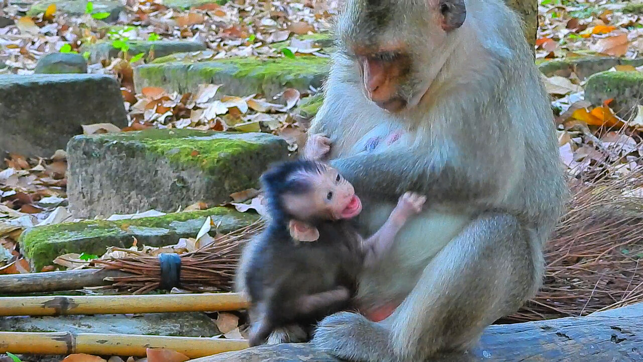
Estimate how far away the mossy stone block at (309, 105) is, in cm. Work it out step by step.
Opposite edges: (320, 92), (303, 118)
True span ≈ 26.3 cm
Span in the image = √((320 - 303)² + (118 - 92)²) = 31 px
Focal length ≈ 740 px
Depth = focal length · true span / span in the image = 740 · 26.3 / 31 = 627.8 cm
